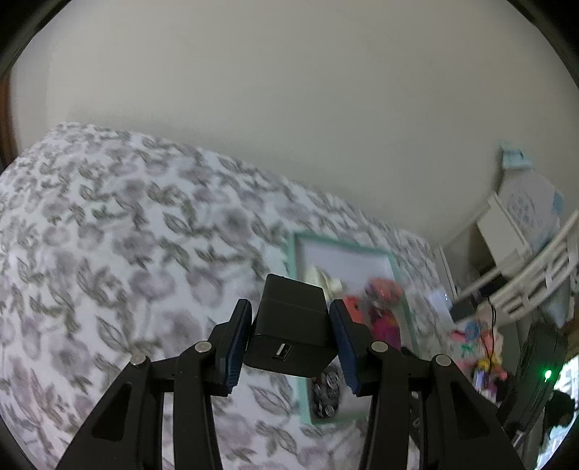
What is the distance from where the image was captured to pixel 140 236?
11.12 inches

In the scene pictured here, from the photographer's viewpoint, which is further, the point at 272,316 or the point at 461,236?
the point at 461,236

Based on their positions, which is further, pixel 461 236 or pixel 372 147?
pixel 461 236

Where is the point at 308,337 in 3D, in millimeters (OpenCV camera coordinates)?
(9, 39, 93)

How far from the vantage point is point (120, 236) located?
26.6 cm

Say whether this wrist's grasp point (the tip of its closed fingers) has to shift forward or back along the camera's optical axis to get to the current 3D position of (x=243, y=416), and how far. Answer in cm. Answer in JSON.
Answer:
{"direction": "forward", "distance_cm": 7.3}

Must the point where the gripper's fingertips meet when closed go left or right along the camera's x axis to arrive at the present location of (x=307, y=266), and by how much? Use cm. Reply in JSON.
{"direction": "right", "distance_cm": 3.2}

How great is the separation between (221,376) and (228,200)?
364 millimetres

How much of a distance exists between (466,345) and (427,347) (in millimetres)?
230

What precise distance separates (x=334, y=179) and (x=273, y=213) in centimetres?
20.2

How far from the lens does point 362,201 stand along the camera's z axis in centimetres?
55.2

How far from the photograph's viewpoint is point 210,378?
0.063 metres

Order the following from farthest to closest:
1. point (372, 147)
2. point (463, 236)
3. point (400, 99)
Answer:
point (463, 236)
point (372, 147)
point (400, 99)

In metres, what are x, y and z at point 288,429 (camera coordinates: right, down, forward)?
(0.001, 0.226, 0.210)

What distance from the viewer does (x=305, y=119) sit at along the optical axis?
1.359 ft

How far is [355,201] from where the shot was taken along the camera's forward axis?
0.554 meters

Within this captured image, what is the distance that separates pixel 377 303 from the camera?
33.7 cm

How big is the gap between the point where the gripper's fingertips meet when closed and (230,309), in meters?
0.175

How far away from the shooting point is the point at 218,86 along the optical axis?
1.192ft

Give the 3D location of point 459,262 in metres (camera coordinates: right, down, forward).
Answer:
(0.669, 0.054, 0.680)

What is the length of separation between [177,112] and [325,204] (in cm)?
41.5

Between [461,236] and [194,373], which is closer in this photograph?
[194,373]

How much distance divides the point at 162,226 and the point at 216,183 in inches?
5.70

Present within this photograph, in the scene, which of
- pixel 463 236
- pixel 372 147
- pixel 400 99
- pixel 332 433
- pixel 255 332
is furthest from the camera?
pixel 463 236

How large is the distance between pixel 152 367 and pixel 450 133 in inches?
24.70

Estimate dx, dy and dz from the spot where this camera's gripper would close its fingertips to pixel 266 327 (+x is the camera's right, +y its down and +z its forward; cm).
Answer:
(-1.0, 0.0, -3.7)

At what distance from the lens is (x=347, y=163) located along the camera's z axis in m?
0.481
